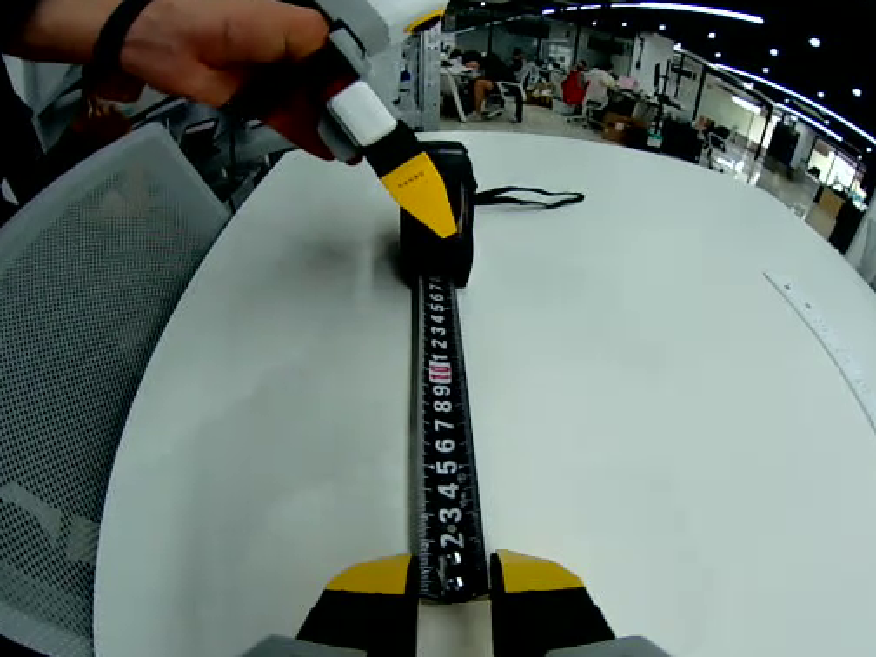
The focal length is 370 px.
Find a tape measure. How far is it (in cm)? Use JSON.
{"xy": [449, 550], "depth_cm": 11.4}
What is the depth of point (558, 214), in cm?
32.1
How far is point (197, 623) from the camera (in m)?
0.101
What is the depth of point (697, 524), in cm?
13.9
